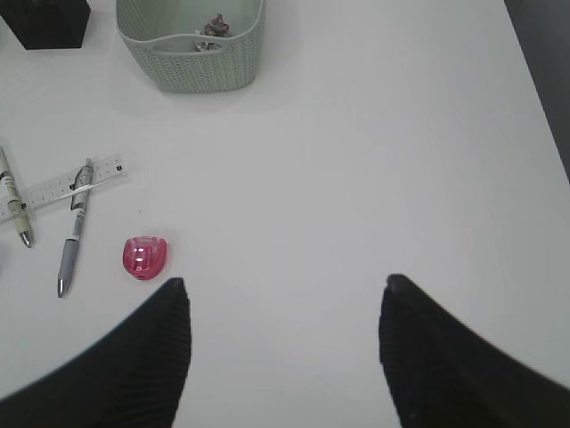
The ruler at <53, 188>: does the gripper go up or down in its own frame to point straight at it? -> down
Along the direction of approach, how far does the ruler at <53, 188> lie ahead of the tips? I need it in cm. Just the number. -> 33.0
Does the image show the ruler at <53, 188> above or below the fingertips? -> above
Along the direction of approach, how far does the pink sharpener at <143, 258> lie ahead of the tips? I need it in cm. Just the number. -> 25.4
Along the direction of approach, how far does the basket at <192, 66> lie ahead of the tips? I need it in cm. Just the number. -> 38.3
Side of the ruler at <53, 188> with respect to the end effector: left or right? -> left
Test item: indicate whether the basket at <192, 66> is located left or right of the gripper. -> left
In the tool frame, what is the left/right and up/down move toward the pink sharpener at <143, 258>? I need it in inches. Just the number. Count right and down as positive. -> (-4.9, 5.9)
